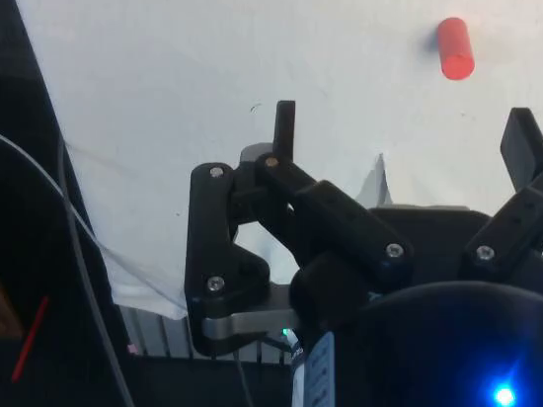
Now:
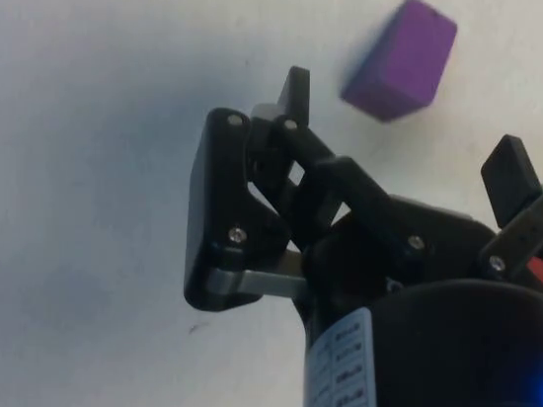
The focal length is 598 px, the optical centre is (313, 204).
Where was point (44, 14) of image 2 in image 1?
out of view
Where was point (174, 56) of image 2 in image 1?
out of view
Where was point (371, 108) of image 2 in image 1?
out of view
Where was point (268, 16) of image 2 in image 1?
out of view
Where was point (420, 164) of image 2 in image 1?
out of view
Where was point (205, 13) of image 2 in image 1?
out of view
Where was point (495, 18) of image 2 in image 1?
out of view
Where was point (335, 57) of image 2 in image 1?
out of view
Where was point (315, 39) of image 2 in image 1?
out of view
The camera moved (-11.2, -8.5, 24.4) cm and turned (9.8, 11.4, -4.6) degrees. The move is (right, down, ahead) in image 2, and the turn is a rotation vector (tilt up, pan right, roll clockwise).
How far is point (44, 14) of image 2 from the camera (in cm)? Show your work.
Match in image 1: out of view, so can't triangulate
Depth by eye ≈ 26.8 cm
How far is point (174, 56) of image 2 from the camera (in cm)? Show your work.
Match in image 1: out of view, so can't triangulate
Depth by eye ≈ 28.2 cm
